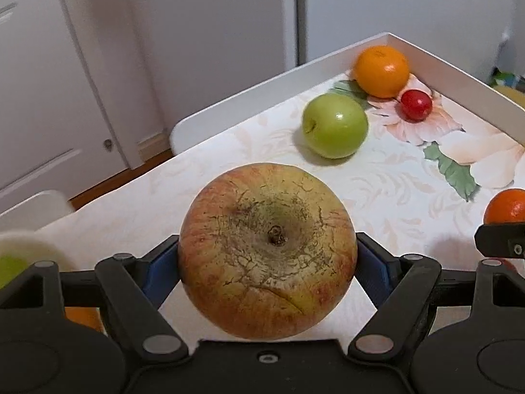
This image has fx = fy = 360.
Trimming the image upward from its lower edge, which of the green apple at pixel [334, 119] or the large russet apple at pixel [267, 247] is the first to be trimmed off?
the large russet apple

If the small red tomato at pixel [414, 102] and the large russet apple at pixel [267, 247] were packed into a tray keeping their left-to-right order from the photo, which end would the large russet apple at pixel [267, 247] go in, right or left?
left

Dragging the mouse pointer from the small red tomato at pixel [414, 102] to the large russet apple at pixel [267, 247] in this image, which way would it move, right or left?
left

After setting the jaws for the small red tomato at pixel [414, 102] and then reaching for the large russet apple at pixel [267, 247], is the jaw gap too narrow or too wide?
too narrow

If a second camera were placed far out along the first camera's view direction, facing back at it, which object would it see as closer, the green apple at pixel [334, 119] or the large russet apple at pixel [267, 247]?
the green apple

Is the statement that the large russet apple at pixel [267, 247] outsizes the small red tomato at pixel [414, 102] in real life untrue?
no

